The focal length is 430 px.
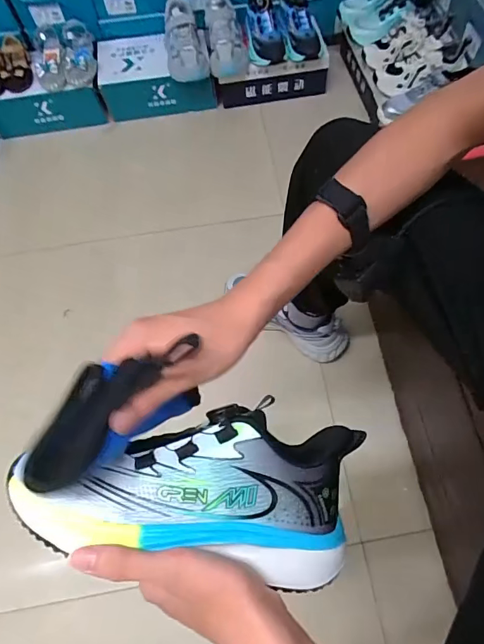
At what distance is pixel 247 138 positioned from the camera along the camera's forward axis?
4.791 feet

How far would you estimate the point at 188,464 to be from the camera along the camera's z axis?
31.9 cm

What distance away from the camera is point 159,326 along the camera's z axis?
311 mm

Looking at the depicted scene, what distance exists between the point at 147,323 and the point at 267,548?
188mm

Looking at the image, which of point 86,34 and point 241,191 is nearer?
point 86,34

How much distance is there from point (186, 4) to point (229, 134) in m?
0.36

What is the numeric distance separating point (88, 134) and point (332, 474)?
1398mm

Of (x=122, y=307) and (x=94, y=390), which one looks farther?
(x=122, y=307)

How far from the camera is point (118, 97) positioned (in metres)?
1.32

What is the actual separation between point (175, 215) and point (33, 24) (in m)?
0.68

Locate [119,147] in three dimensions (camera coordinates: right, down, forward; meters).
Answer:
(-0.399, -0.572, 1.454)

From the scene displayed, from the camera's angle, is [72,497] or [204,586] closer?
[204,586]

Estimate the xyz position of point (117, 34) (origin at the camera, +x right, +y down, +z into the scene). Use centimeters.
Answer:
(-36.8, -86.2, 133.5)

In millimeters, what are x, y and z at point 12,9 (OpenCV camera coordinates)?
(-661, -907, 1318)

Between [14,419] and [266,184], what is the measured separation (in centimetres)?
112.4

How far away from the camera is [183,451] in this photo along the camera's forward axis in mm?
323

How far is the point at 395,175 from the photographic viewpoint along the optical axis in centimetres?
36.6

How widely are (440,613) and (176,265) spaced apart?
90.6 cm

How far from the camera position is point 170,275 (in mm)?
1088

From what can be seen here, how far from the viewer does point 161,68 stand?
126.5cm

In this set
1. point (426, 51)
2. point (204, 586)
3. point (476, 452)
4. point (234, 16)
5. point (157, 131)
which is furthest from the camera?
point (157, 131)

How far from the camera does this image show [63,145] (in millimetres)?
1407

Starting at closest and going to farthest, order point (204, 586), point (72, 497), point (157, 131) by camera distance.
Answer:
point (204, 586), point (72, 497), point (157, 131)
